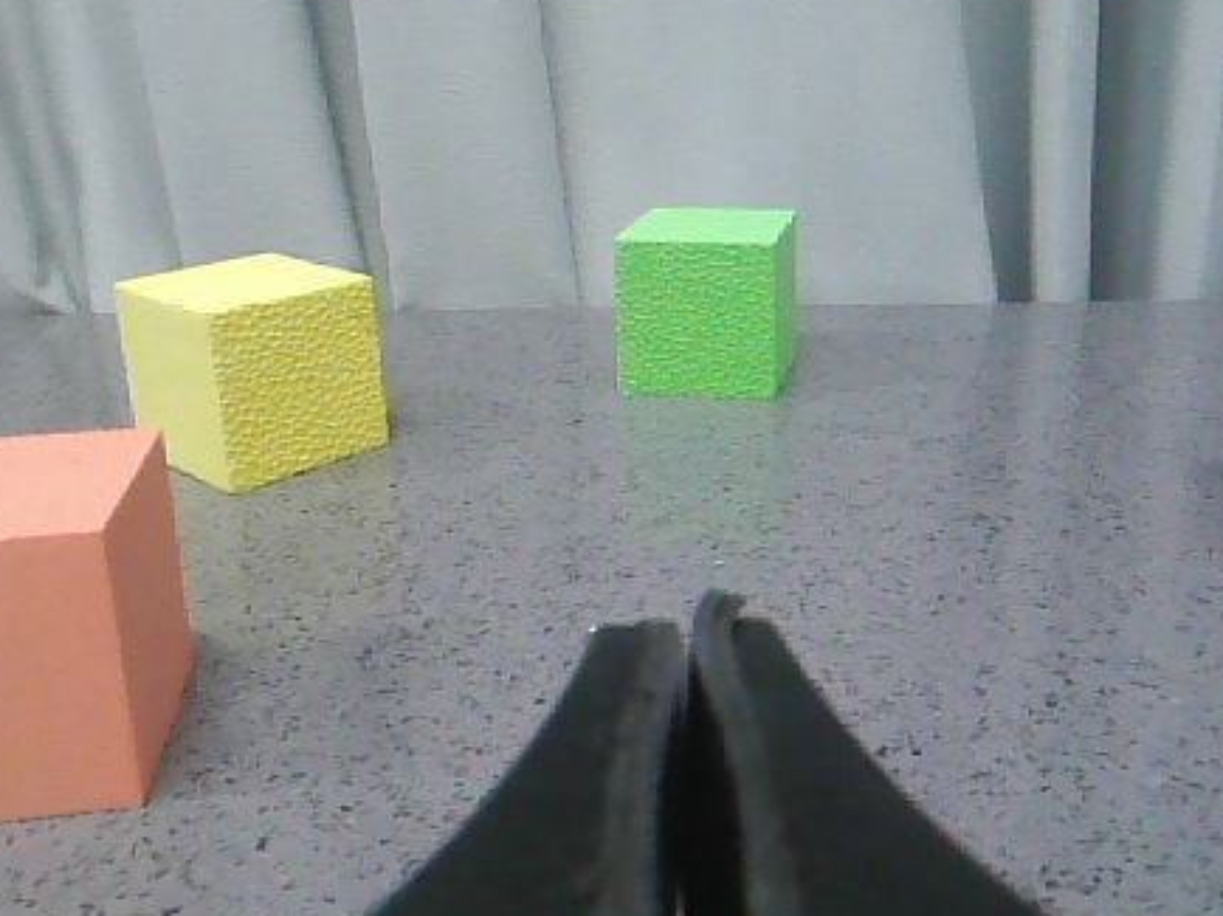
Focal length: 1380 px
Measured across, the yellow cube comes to 8.4 centimetres.
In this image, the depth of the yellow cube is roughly 43.8 centimetres.
